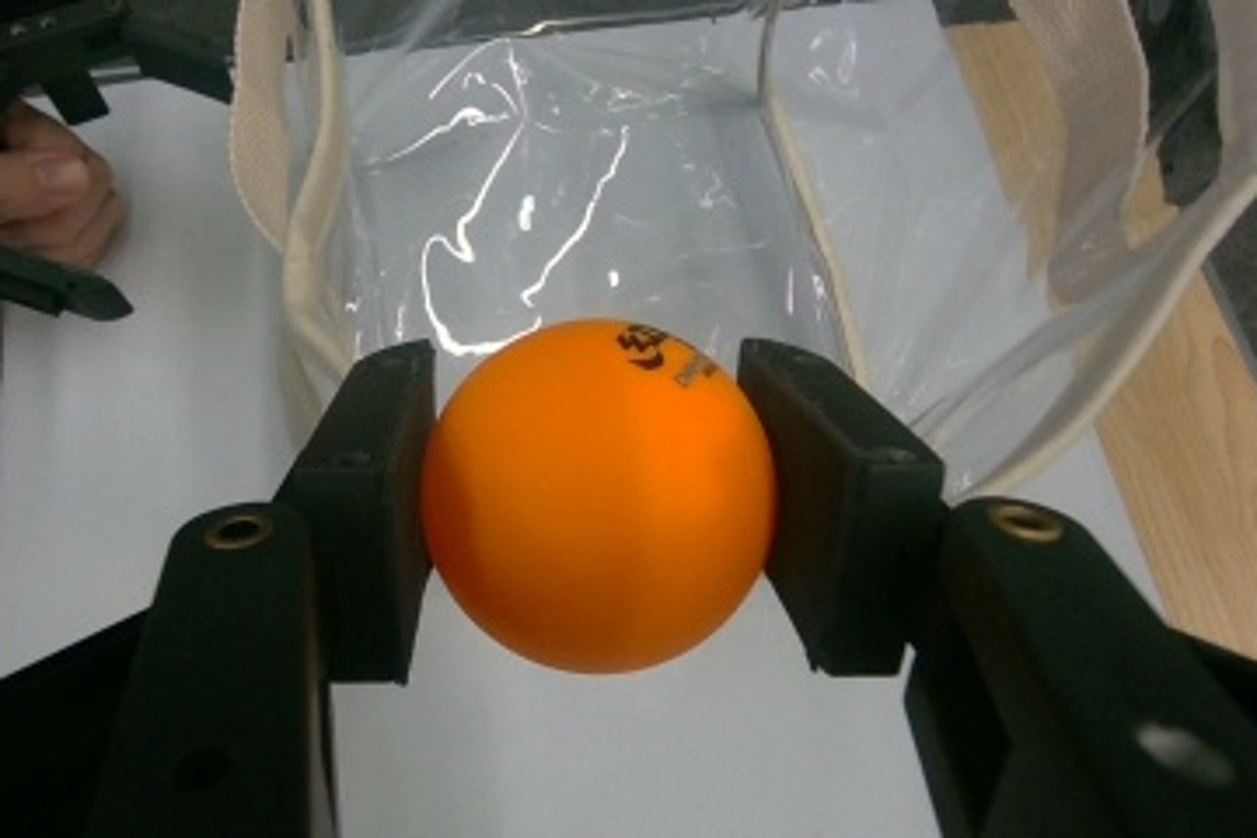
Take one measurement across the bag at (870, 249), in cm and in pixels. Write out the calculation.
Physical size ≈ 16.6 cm
Endpoints: (281, 249), (1209, 249)
Apparent size = 1209 - 281 = 928 px
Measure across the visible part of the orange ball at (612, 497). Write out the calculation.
Physical size ≈ 4.3 cm
Endpoints: (424, 497), (776, 497)
Apparent size = 776 - 424 = 352 px
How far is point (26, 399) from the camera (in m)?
0.349
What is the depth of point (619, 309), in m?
0.360
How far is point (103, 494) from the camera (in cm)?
33.5
